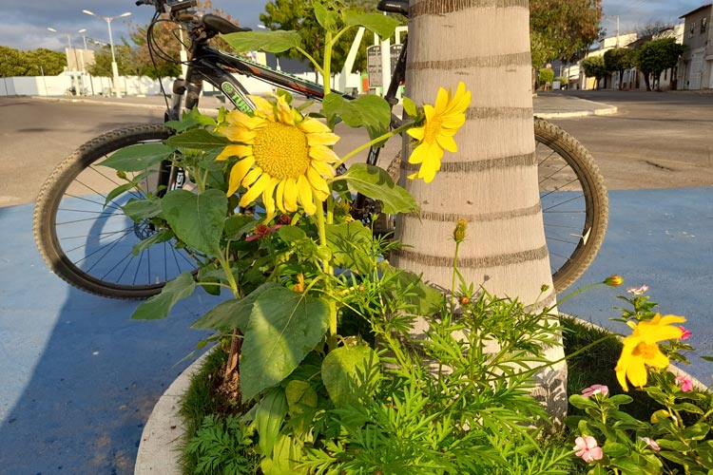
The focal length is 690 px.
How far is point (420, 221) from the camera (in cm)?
120.2
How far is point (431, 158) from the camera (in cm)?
99.5
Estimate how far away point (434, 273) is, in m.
1.199
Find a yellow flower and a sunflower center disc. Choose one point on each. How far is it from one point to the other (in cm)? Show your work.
Yellow flower: pixel (279, 156), depth ≈ 97.5 cm
Sunflower center disc: pixel (281, 151), depth ≈ 97.3 cm
Difference across the image ≈ 0.8 cm
Depth difference = 97.5 - 97.3 = 0.2 cm
Total distance = sqrt(difference across the image^2 + depth difference^2) = sqrt(0.8^2 + 0.2^2) = 0.8 cm
